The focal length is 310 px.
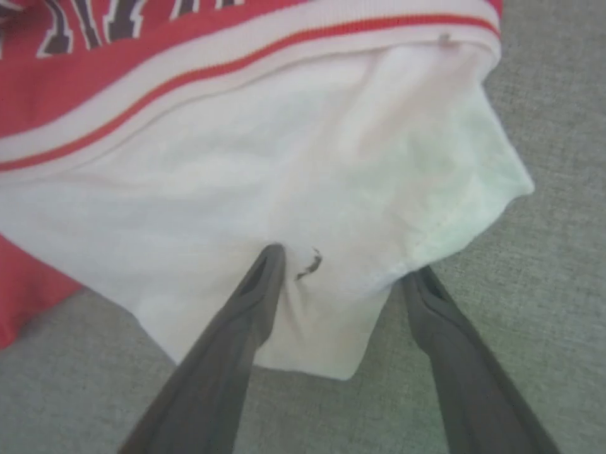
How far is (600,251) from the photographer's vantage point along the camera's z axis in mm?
80

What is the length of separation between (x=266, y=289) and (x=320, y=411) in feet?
0.165

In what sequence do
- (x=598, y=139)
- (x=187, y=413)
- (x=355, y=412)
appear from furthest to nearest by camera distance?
(x=355, y=412), (x=598, y=139), (x=187, y=413)

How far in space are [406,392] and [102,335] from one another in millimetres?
115

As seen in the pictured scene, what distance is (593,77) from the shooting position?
0.079m

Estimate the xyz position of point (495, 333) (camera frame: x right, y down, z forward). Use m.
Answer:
(0.057, 0.032, 0.087)

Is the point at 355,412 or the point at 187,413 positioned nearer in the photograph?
the point at 187,413

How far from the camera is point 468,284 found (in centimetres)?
8.8

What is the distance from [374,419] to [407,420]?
1.1cm

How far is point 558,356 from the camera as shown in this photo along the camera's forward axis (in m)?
0.084

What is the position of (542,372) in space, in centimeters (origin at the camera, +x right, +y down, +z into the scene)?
(7.1, 4.4, 8.5)

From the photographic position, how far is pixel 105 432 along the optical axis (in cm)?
12.0

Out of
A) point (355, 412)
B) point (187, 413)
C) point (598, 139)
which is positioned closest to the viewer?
point (187, 413)

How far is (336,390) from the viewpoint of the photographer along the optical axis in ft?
0.338

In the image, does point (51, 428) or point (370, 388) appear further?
point (51, 428)

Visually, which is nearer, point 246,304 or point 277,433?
point 246,304

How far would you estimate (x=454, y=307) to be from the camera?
77 millimetres

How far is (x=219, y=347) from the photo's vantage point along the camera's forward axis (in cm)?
7.1

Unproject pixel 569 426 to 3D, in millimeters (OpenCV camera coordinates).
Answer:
(80, 61, 84)

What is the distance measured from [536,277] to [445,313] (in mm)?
34

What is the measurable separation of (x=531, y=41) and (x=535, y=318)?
0.082 metres

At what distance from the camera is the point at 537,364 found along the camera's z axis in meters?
0.085

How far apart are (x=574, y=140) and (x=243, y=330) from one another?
105mm
